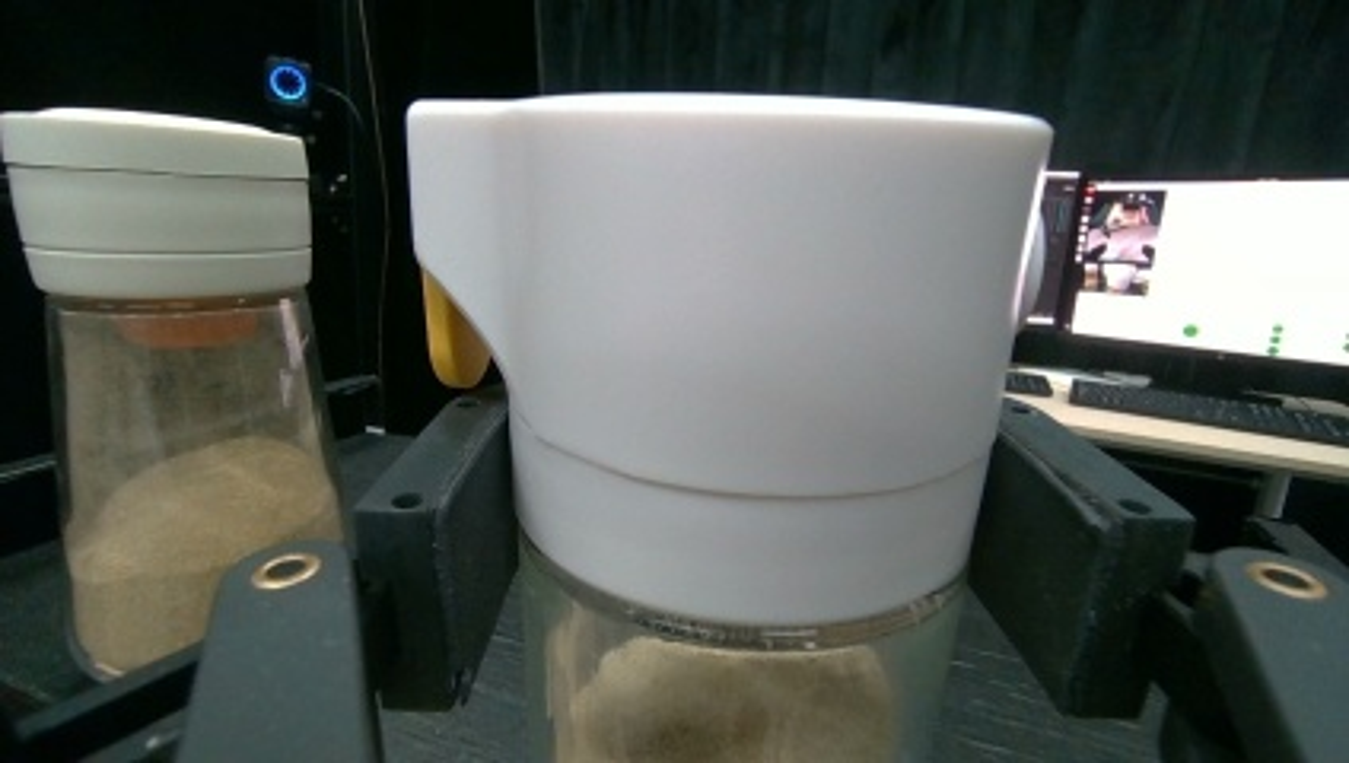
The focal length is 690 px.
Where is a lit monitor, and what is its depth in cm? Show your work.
Pixel: (1210, 265)
Edge pixels: (1201, 182), (1201, 348)
Span in pixels = 348 - 182 = 166 px
True span ≈ 33.8 cm
Depth = focal length · true span / span in pixels = 690 · 33.8 / 166 = 140.5 cm
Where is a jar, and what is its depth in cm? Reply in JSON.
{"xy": [170, 367], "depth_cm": 13.5}
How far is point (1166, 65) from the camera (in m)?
2.249
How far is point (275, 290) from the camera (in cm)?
14.3
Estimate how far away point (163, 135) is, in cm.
12.2
